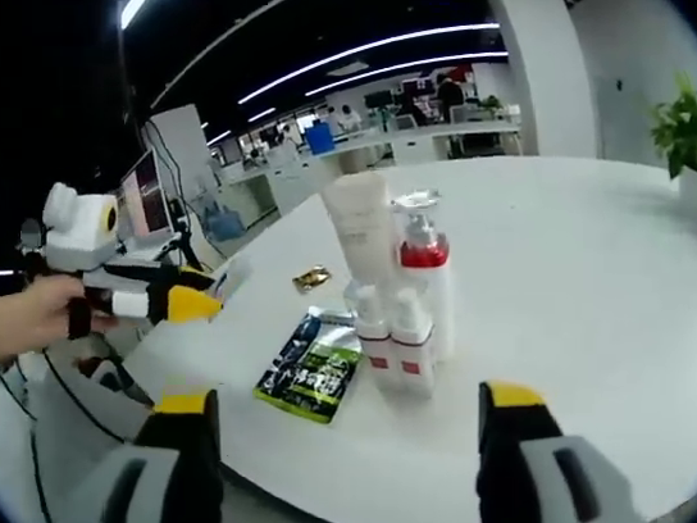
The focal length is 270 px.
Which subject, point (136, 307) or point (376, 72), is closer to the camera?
point (136, 307)

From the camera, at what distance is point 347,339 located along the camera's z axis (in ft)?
1.040

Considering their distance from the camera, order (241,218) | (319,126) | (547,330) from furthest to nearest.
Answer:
(241,218) > (319,126) > (547,330)

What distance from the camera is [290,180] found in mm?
2866

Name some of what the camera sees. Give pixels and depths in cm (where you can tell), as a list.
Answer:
- small gold foil packet [313, 276]: 48.5 cm
- tall white tube [361, 233]: 22.0 cm
- white counter [606, 310]
- red collar [424, 255]: 19.9 cm

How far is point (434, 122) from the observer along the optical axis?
141.95 inches

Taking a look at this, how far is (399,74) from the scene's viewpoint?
441.9cm

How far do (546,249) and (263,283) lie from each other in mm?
522

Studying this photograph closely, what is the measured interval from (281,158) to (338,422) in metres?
3.209

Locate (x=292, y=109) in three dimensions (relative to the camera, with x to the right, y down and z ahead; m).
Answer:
(-1.195, -3.290, 5.069)

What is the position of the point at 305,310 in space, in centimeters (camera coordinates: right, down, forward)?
(-6.6, 7.5, 40.2)

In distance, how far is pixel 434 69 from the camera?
409.6 cm

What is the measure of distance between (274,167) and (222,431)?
3.034 meters

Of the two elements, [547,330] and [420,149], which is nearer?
[547,330]

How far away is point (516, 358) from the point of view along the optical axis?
22.1 centimetres

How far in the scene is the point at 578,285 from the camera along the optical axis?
0.862 feet

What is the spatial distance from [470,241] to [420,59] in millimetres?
5512

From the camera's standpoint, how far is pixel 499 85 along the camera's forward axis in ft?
12.329
